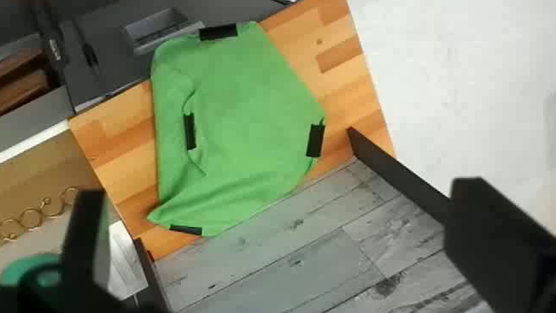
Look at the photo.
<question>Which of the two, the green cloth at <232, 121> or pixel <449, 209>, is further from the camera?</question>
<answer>the green cloth at <232, 121></answer>
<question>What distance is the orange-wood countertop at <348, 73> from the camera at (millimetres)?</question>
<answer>875 mm</answer>
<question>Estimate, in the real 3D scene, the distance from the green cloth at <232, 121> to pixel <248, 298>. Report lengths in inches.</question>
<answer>9.0 in</answer>
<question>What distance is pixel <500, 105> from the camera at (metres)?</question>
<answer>1.749 m</answer>
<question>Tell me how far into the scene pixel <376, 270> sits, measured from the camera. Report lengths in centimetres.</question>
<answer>73.4 cm</answer>
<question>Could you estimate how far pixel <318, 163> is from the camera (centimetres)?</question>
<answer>90.5 cm</answer>
